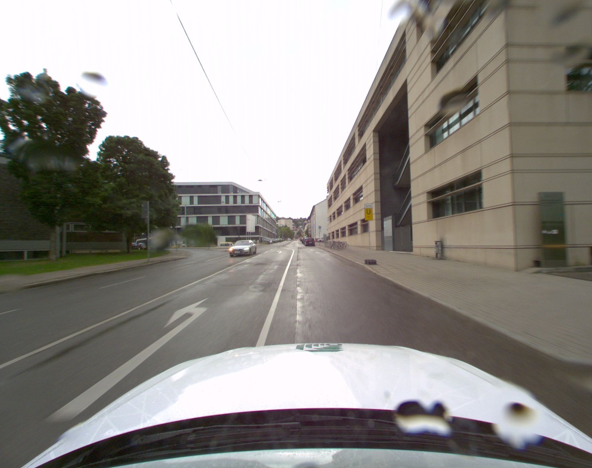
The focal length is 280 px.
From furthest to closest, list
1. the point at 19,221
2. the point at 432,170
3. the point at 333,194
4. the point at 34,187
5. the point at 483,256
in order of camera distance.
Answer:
1. the point at 333,194
2. the point at 19,221
3. the point at 34,187
4. the point at 432,170
5. the point at 483,256

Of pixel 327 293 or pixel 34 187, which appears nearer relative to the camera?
pixel 327 293

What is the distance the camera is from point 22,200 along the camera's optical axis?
21.2 metres

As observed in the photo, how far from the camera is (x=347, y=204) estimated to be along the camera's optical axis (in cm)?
4792

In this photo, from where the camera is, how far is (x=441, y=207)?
16585 mm

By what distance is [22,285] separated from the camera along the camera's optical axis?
11763 millimetres

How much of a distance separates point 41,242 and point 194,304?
27.3m

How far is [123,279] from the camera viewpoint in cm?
1293

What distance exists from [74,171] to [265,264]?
53.3 feet

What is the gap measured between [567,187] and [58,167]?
29.6 meters

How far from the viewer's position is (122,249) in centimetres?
3675

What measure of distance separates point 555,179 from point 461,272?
4.96 meters

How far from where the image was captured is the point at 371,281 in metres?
9.62

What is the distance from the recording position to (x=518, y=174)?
1009 centimetres

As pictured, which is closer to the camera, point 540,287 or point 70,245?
point 540,287

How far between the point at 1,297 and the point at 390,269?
1367 cm

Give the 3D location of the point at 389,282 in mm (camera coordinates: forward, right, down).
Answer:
(9122, 3107, 1580)

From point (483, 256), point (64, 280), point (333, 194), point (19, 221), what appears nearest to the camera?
point (483, 256)

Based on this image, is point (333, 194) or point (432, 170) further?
point (333, 194)

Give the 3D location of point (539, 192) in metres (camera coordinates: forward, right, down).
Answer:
(9.65, 8.84, -1.47)

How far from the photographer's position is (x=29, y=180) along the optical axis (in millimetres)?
21950

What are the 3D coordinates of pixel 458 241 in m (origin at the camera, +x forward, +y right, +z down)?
(13.70, 8.24, 0.36)

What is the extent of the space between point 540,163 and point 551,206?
1744 millimetres
